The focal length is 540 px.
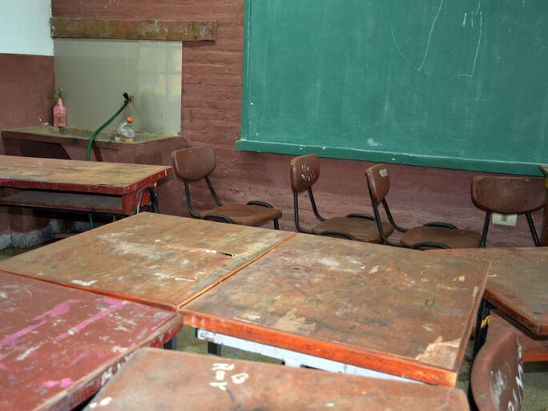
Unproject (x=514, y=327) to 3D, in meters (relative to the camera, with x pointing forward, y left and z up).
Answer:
(2.20, -0.97, -0.49)

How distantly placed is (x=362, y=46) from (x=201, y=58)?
4.06 feet

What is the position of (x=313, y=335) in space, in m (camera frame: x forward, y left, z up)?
(1.14, -0.08, -0.27)

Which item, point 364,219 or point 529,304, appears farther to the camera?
point 364,219

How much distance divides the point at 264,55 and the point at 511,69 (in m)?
1.63

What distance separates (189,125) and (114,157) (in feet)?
2.10

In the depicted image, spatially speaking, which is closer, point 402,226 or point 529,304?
point 529,304

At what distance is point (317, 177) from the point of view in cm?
346

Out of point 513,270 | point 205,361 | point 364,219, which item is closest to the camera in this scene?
point 205,361

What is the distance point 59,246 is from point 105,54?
306 centimetres

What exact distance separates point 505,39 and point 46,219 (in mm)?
3572

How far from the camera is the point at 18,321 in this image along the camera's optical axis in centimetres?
115

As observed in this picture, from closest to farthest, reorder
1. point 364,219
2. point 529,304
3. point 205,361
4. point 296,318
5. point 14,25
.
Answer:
point 205,361 < point 296,318 < point 529,304 < point 364,219 < point 14,25

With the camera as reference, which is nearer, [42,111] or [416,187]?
[416,187]

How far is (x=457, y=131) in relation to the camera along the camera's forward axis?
350 cm

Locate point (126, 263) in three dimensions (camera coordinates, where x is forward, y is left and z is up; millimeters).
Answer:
(1556, 427, -169)

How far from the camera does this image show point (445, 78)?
346 cm

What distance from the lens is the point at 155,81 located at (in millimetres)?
4237

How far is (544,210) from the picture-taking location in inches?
121

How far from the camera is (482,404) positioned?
83 cm

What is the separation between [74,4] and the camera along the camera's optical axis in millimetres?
4360

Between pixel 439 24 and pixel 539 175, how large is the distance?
112 centimetres

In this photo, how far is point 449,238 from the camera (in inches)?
120
